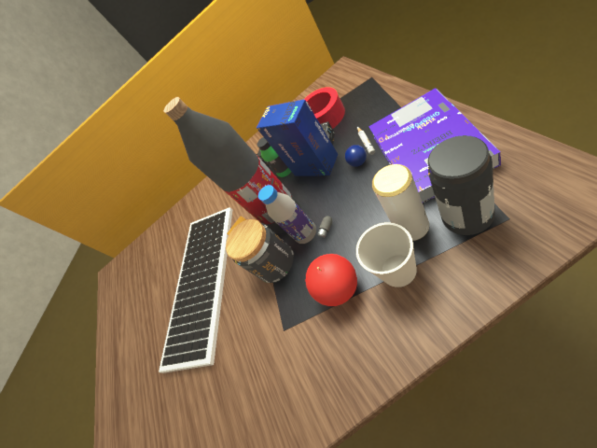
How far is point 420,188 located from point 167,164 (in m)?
0.776

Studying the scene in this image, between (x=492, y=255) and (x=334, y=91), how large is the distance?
0.501 metres

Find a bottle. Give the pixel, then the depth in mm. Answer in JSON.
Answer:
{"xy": [272, 159], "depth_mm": 691}

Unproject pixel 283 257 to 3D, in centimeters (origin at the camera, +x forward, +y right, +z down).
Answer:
(56.0, -2.8, 6.0)

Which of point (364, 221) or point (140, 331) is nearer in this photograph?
point (364, 221)

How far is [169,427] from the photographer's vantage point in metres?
0.545

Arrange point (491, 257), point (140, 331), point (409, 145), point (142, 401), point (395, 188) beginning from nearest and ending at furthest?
point (395, 188), point (491, 257), point (409, 145), point (142, 401), point (140, 331)

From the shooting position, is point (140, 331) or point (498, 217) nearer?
point (498, 217)

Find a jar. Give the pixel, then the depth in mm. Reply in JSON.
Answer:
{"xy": [259, 251], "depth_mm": 520}

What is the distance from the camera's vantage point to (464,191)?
371mm

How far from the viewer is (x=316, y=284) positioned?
1.509ft

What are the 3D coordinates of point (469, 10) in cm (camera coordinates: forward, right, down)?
(193.3, 106.8, -132.9)

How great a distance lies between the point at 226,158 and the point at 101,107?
1.809 ft

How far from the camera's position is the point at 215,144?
0.471m

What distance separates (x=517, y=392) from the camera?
939 millimetres

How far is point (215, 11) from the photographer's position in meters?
0.791

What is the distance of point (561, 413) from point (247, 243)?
1.026 meters

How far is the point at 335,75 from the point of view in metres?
0.853

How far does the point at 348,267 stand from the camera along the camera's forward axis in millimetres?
467

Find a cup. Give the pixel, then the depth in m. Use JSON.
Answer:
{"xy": [388, 254], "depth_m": 0.491}
